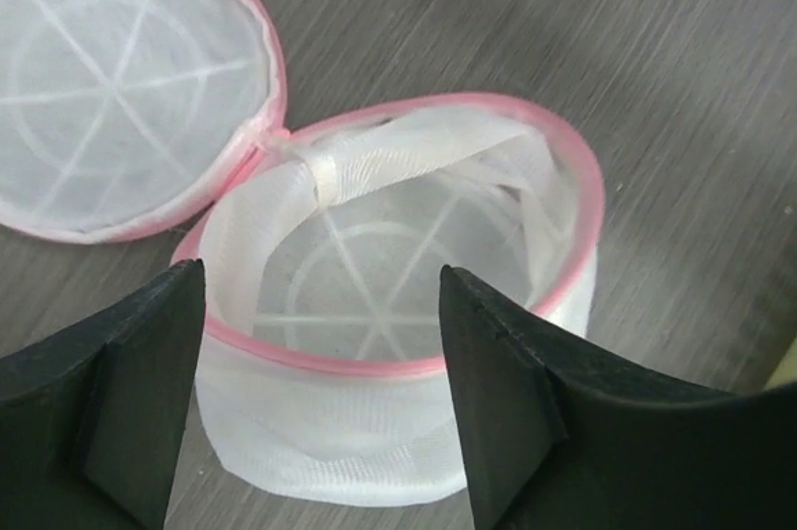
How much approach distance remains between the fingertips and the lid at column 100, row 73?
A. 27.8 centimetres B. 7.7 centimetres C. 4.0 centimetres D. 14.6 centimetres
D

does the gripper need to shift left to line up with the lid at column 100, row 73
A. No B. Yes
B

